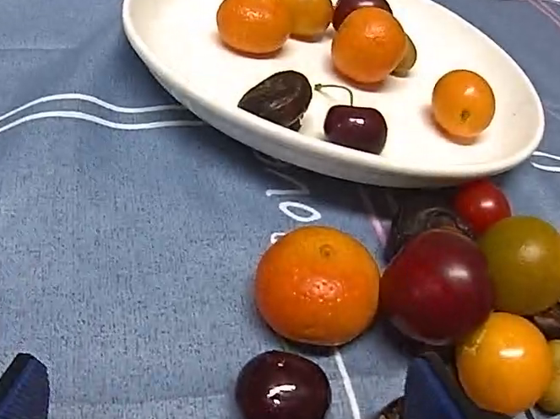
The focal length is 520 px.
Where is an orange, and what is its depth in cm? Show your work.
Pixel: (314, 282)
Edge pixels: (254, 285), (378, 285)
Size in the image = 378 - 254 = 124 px
Actual size ≈ 4.1 cm
Depth = focal length × actual size / size in the image = 520 × 4.1 / 124 = 17.2 cm
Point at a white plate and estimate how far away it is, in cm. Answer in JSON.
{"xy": [173, 3], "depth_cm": 30.6}
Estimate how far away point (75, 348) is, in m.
0.164
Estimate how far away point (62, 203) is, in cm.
20.5
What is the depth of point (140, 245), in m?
0.197
